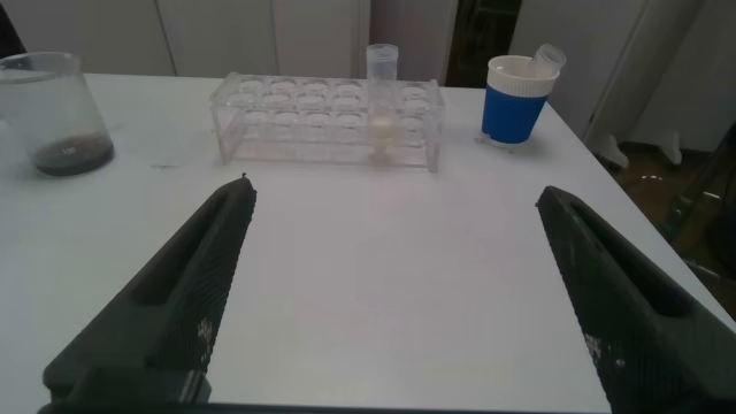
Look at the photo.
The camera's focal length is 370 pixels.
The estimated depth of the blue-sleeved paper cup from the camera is 40.4 centimeters.
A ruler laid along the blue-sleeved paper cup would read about 10.2 centimeters.
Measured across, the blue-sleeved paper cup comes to 6.3 centimeters.
